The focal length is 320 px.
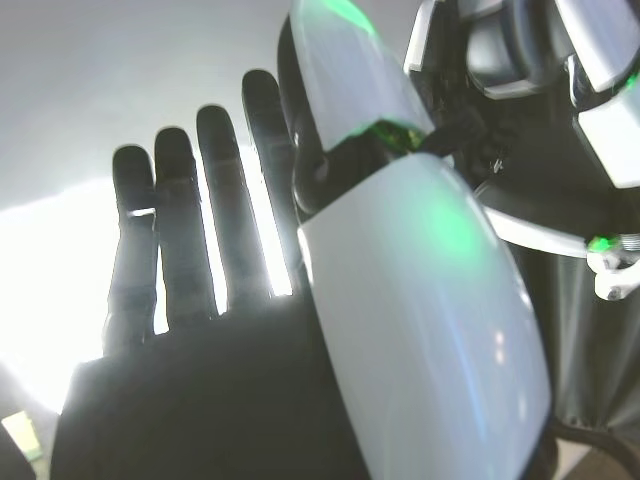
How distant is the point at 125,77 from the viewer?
29.3 cm

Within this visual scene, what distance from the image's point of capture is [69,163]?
28.9 centimetres

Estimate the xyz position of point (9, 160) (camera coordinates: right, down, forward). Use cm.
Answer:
(-27.4, -8.5, 26.2)

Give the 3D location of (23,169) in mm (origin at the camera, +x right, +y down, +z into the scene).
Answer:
(-268, -79, 270)

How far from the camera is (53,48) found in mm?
254

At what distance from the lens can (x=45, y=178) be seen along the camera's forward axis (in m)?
0.282

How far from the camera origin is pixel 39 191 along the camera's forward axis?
28.3 cm

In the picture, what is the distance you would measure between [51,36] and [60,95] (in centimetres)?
4.7

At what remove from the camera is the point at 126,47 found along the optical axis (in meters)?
0.284

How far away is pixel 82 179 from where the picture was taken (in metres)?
0.300

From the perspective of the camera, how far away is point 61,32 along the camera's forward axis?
252mm

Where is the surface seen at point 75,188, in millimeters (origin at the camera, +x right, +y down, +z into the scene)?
(-239, -67, 299)

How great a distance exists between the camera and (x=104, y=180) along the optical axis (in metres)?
0.312

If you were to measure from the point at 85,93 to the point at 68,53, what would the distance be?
3.3 centimetres
